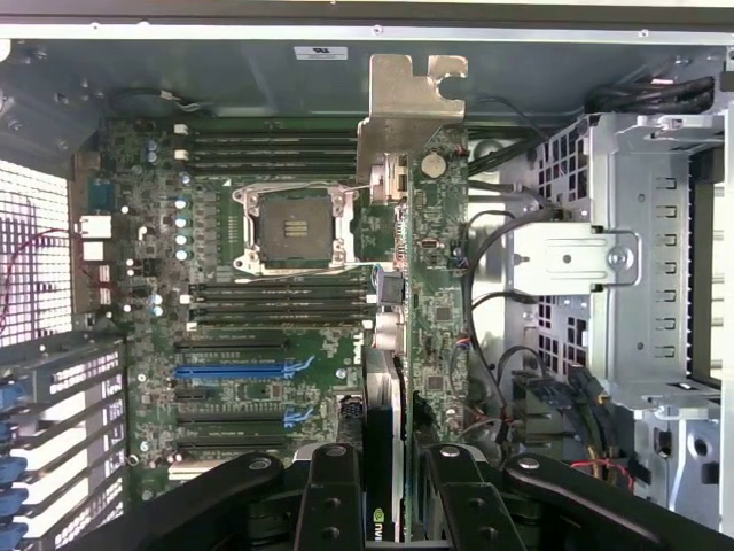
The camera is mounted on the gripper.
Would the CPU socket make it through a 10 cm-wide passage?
Yes.
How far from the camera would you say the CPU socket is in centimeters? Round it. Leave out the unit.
37
